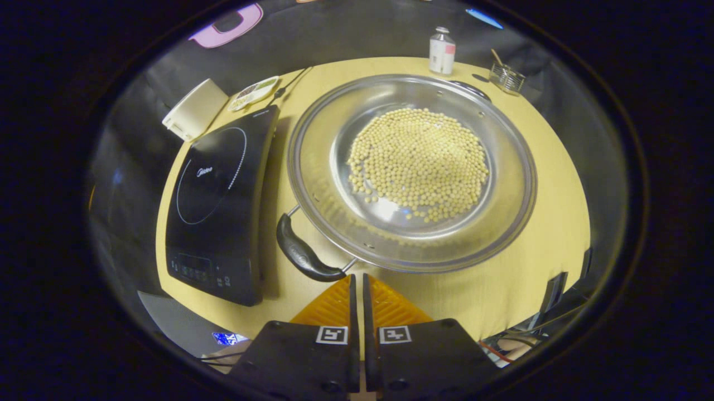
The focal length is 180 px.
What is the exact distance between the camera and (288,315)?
0.179m

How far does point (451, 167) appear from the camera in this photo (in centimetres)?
20.5

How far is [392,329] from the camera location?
0.062 m

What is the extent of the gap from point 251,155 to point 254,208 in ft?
0.294

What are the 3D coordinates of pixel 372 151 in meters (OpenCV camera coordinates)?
(0.020, -0.082, 0.232)

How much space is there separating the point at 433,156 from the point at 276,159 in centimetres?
23.8

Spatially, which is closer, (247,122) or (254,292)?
(254,292)

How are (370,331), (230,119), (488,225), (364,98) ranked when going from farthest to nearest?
(230,119) → (364,98) → (488,225) → (370,331)

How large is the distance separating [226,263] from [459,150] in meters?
0.348

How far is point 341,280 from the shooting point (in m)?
0.129

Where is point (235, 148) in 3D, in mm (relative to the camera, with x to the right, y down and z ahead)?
(-193, -101, 220)

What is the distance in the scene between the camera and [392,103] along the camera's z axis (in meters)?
0.231

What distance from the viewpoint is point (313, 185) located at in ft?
0.593

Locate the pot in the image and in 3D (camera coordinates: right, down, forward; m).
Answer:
(413, 172), at (0.069, -0.046, 0.211)

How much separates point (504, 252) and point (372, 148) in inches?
9.46

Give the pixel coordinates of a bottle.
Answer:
(442, 52)

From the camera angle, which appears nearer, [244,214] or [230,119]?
[244,214]

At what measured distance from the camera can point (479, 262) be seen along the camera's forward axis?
0.383 feet

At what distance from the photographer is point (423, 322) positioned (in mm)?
73

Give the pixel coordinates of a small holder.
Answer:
(507,79)
